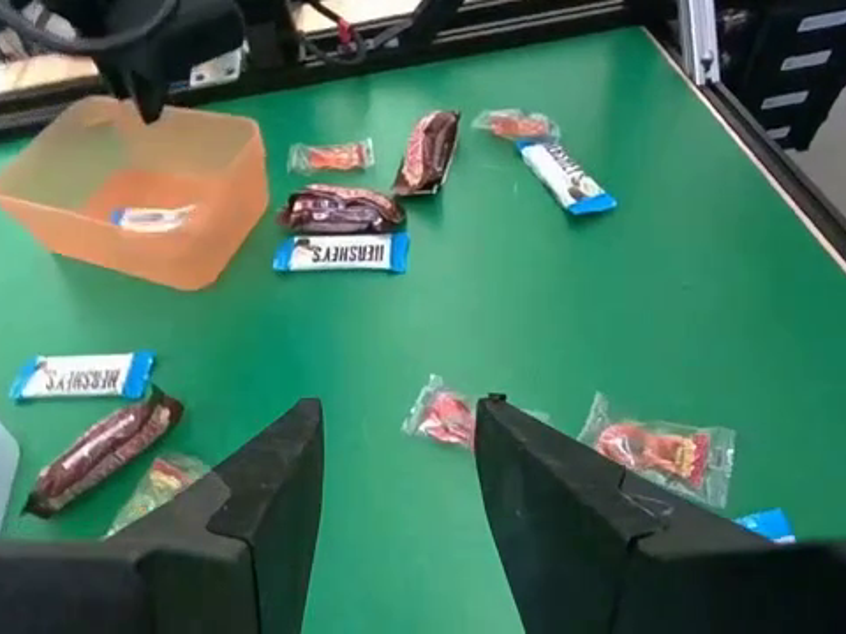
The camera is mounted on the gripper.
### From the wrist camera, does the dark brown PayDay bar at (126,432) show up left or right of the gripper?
left

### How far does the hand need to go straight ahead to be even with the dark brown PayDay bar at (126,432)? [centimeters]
I'd say 18.1cm.

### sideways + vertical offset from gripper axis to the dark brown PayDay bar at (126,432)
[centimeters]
Move the gripper 13.5cm to the left and 11.1cm down.

